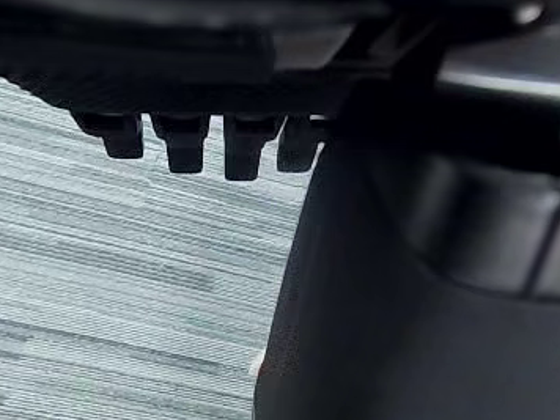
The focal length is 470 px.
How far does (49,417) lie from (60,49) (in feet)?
1.854

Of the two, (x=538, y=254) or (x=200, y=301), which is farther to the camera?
(x=200, y=301)

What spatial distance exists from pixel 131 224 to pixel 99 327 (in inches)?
6.61

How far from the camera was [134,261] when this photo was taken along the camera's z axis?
64.5 cm

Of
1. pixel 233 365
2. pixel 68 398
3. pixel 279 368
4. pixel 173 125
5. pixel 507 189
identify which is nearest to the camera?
pixel 507 189

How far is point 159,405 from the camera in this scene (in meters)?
0.549

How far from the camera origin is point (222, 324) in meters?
0.638

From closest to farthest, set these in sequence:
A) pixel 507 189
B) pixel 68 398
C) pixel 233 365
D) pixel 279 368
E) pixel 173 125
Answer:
pixel 507 189, pixel 279 368, pixel 173 125, pixel 68 398, pixel 233 365

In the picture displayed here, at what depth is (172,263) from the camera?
667 millimetres

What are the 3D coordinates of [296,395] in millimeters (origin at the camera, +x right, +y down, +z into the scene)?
(2, 24, 62)

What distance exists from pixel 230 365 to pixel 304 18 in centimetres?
61.0

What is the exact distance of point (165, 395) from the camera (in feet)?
1.827

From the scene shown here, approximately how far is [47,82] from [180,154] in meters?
0.080

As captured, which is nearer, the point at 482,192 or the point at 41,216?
the point at 482,192

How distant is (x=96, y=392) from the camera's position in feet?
1.737

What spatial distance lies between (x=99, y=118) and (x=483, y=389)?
0.308 ft

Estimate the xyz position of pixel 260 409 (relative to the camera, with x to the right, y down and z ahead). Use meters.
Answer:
(-0.003, 0.032, 0.074)

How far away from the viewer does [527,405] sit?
0.160ft

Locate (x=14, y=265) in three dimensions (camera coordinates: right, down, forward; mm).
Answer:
(-351, 73, 580)

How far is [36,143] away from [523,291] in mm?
777

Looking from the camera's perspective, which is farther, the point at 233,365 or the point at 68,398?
the point at 233,365

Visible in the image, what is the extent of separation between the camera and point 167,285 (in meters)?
0.643

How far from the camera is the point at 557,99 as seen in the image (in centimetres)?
5.2
